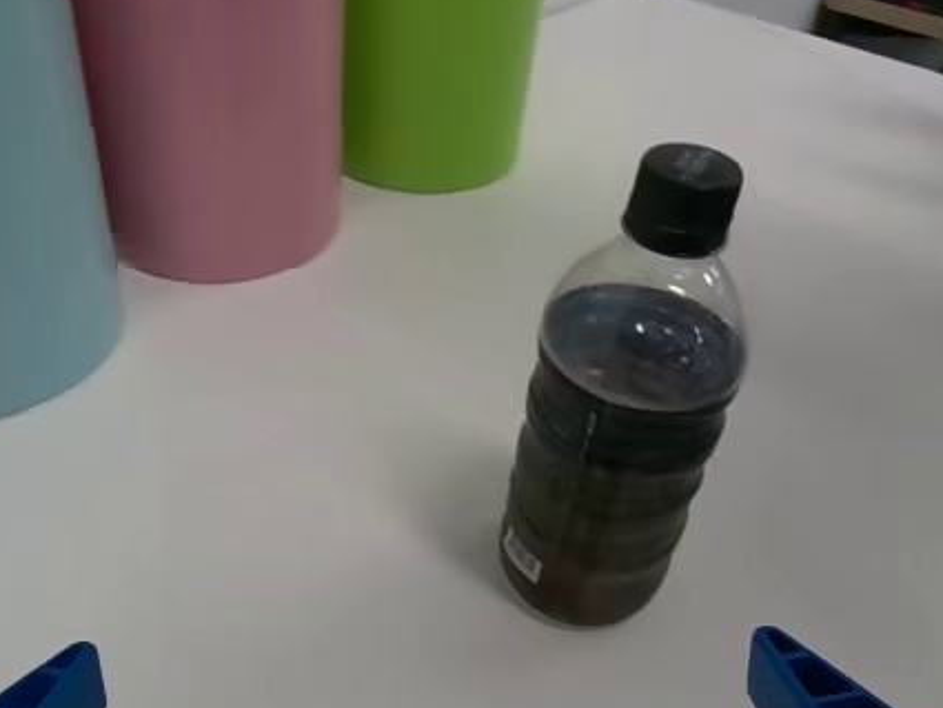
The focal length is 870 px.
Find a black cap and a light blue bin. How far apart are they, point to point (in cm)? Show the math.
Black cap: pixel (675, 200), depth: about 24.4 cm
Light blue bin: pixel (9, 265), depth: about 36.3 cm
Gap in the image plane: about 24.5 cm
Depth gap = 36.3 - 24.4 = 11.9 cm
Distance = sqrt(gap in the image plane^2 + depth gap^2) = sqrt(24.5^2 + 11.9^2) = 27.2 cm
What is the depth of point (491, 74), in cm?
55.2
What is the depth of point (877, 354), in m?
0.495
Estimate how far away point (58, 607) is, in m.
0.340
